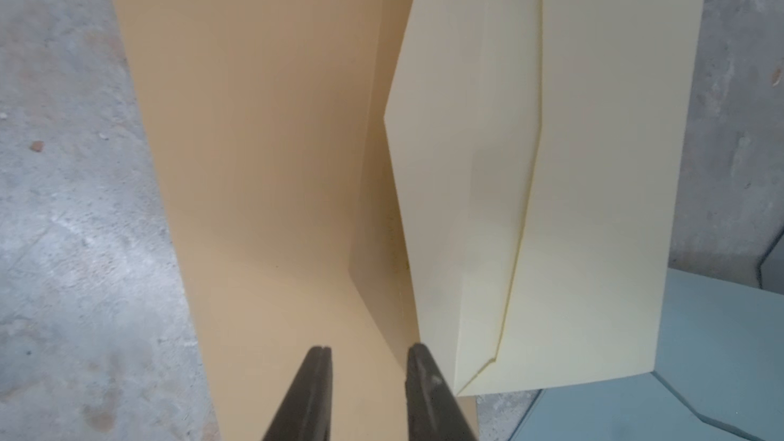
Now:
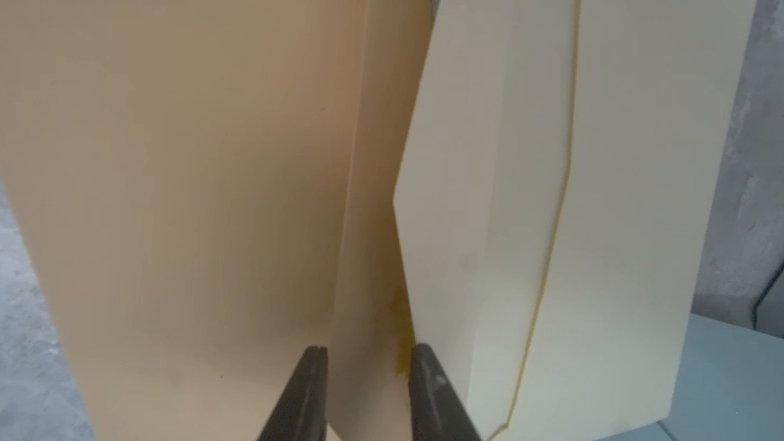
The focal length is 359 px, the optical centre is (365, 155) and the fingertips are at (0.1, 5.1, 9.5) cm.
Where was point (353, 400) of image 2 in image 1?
[381, 300]
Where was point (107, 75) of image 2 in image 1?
[208, 35]
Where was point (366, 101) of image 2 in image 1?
[385, 55]
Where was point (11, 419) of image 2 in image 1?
[132, 282]
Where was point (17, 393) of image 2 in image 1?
[137, 262]
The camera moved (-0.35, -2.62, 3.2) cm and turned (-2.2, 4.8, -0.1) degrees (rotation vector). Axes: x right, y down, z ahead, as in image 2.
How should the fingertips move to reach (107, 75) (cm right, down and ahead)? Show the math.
Match in image 1: (208, 35)
Lens distortion: small, but non-square pixels can throw off triangulation
Depth by eye ~ 8.6 cm
Right of the camera = (x - centre x) * depth / focal length = (107 - 365) * 8.6 / 359 = -6.2 cm
Down from the camera = (y - centre y) * depth / focal length = (75 - 155) * 8.6 / 359 = -1.9 cm
From the fingertips = (right, down, depth) - fingertips = (-6.2, -1.9, 8.6) - (0.1, 5.1, 9.5) = (-6.3, -7.0, -0.9) cm
Between the fingers? no
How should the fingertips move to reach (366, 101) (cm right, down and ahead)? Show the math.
Match in image 1: (385, 55)
Lens distortion: small, but non-square pixels can throw off triangulation
Depth by eye ~ 10.4 cm
Right of the camera = (x - centre x) * depth / focal length = (366 - 365) * 10.4 / 359 = 0.0 cm
Down from the camera = (y - centre y) * depth / focal length = (101 - 155) * 10.4 / 359 = -1.6 cm
From the fingertips = (right, down, depth) - fingertips = (0.0, -1.6, 10.4) - (0.1, 5.1, 9.5) = (-0.1, -6.7, 0.9) cm
Between the fingers? no
